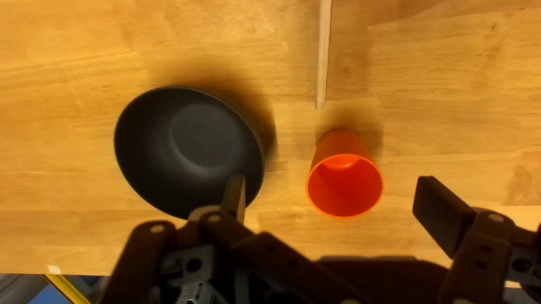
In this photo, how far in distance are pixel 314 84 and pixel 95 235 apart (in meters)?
0.435

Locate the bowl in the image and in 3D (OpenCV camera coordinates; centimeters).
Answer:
(188, 148), at (-10.7, -0.5, 41.6)

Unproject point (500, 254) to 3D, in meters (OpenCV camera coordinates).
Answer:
(0.064, 0.029, 0.088)

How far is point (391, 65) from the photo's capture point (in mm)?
336

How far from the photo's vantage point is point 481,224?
110 mm

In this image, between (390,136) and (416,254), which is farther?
(416,254)

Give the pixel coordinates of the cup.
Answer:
(345, 184)

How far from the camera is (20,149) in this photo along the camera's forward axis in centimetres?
46.3

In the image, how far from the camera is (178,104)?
0.381 metres

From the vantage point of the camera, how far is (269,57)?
1.150 feet

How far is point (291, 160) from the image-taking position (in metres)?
0.408

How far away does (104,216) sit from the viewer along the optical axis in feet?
1.647

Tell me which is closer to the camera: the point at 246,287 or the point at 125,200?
the point at 246,287

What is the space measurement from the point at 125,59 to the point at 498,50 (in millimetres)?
401

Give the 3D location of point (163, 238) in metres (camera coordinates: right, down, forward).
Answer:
(-0.034, 0.028, 0.101)

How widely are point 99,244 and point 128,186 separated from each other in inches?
5.78

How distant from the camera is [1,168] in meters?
0.486

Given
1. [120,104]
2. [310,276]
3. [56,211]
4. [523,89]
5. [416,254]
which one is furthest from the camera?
[56,211]

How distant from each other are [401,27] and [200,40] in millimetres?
211
